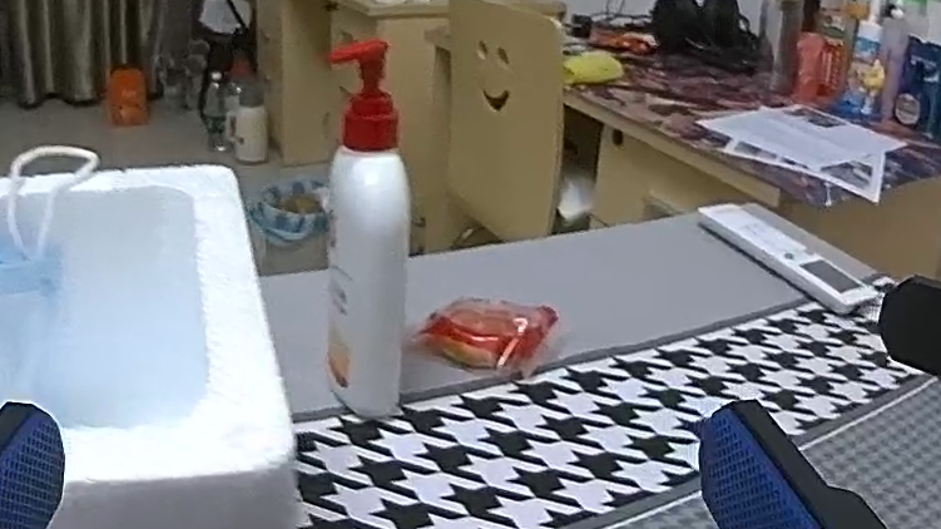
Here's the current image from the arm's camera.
<question>Exchanging the red snack packet at pixel <488, 332> with the blue face mask, does the blue face mask travel toward the image's left or right side?</question>
<answer>right</answer>
<question>If the wrist camera were aimed at the white pump bottle at pixel <369, 263>, which way should it pan to aim at the blue face mask, left or right?</question>
<answer>left</answer>
<question>Would the red snack packet at pixel <488, 332> need a longer hook than the blue face mask to pull it in to the camera?</question>
<answer>yes</answer>
<question>Does reaching the blue face mask with the camera take a longer move than reaching the red snack packet at pixel <488, 332>?</question>
<answer>no</answer>
